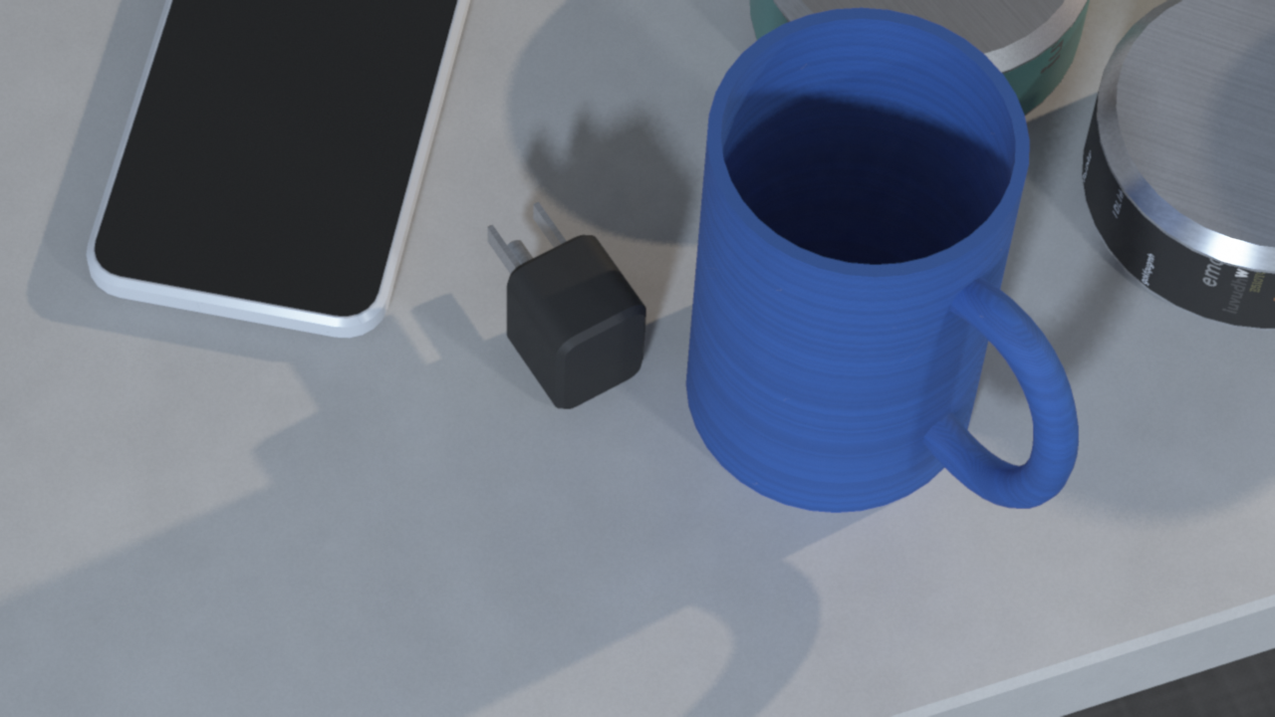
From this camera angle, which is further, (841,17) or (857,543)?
(857,543)

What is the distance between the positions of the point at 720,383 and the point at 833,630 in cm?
6.3

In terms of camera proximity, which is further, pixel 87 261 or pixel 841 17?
pixel 87 261

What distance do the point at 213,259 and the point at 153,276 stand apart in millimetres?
15

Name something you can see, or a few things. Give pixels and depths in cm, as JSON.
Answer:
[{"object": "charger", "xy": [571, 315], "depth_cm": 82.7}]

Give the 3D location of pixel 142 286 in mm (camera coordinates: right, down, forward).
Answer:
(-119, -17, 857)

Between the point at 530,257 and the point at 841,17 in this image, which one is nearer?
the point at 841,17

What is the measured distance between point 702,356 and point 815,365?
0.146ft

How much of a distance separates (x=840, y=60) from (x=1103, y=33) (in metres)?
0.14

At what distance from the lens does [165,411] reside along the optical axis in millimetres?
849

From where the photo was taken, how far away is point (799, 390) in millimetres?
795

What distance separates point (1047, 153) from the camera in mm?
894

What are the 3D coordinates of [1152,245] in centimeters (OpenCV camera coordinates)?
(12.3, -2.7, 85.4)

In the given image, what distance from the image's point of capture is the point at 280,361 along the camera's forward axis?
85.6 centimetres

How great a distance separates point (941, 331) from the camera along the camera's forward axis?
0.78 m

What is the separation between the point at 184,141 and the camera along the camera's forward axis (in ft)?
2.88

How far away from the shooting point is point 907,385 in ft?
2.60

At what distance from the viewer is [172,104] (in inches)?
34.76
